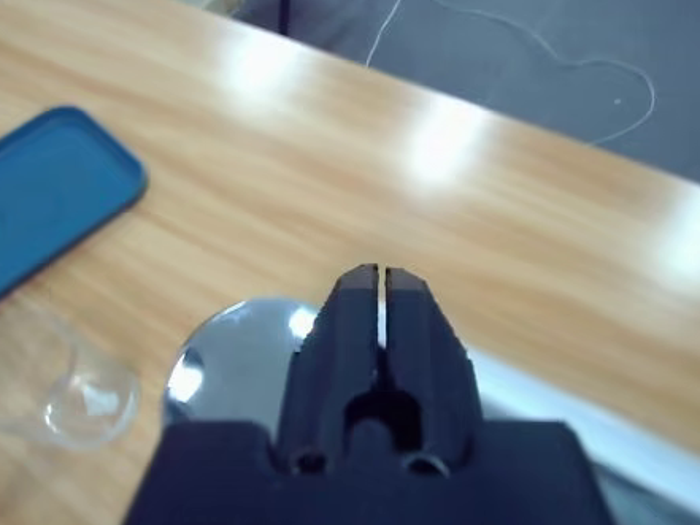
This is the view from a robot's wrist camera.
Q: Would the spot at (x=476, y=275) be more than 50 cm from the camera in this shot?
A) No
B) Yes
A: A)
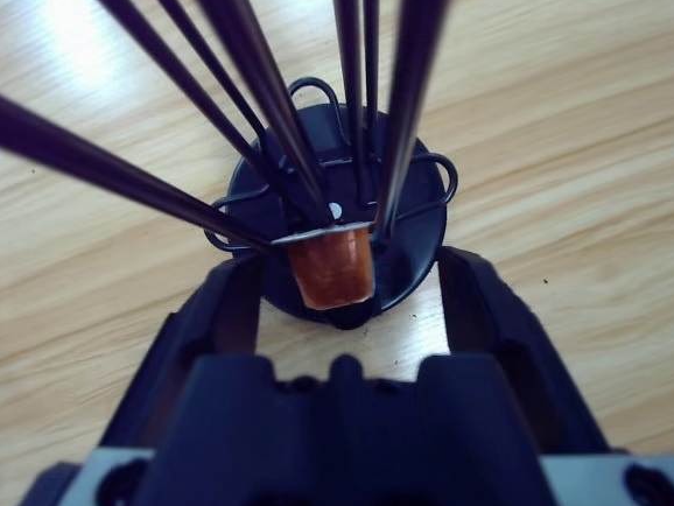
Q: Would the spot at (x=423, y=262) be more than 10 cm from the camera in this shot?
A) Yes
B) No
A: A)
